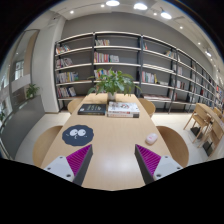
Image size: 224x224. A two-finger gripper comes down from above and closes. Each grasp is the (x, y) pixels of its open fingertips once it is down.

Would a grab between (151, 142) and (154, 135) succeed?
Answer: No

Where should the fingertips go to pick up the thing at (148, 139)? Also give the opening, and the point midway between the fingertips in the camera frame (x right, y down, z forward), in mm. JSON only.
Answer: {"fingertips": [[145, 136], [155, 144]], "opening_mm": 87, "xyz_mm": [232, 172, 472]}

